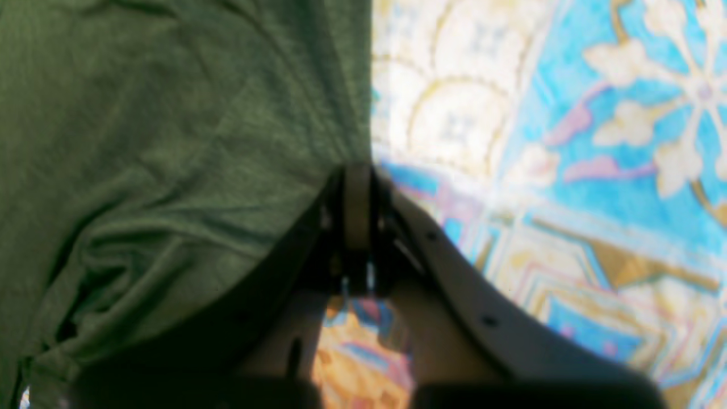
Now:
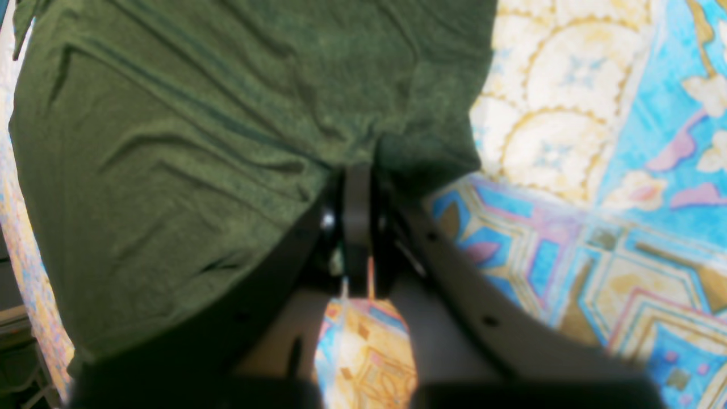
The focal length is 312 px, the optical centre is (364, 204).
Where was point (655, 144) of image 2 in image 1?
[551, 117]
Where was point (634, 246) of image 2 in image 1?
[530, 221]
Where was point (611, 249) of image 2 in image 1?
[510, 224]
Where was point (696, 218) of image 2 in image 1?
[584, 193]
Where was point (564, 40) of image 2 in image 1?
[471, 3]
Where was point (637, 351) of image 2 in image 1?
hidden
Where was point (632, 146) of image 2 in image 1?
[531, 119]
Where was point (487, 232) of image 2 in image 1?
hidden
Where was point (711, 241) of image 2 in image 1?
[596, 214]
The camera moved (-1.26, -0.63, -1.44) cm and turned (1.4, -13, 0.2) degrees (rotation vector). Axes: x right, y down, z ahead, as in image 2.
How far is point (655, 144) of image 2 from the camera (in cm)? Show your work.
Same point in image 1: (551, 117)
Lens distortion: small
Corrected for the turn = (551, 117) rotated by (-1.4, 13, -0.2) degrees = (662, 109)
Parallax in y = 109 - 144 = -35 px
Pixels from centre = 109 - 204 = -95 px
Depth = (focal length * move down - pixels from centre * move ahead) / parallax = (312 * (-0.63) - (-95) * (-1.44)) / (-35) = (-196.56 - 136.8) / (-35) = -333.36 / (-35) = 9.5 cm
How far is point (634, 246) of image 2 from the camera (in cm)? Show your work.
Same point in image 1: (530, 221)
Lens distortion: small
Corrected for the turn = (530, 221) rotated by (-1.4, 13, -0.2) degrees = (636, 231)
Parallax in y = 231 - 246 = -15 px
Pixels from centre = 231 - 204 = 27 px
Depth = (focal length * move down - pixels from centre * move ahead) / parallax = (312 * (-0.63) - 27 * (-1.44)) / (-15) = (-196.56 - (-38.88)) / (-15) = -157.68 / (-15) = 10.5 cm
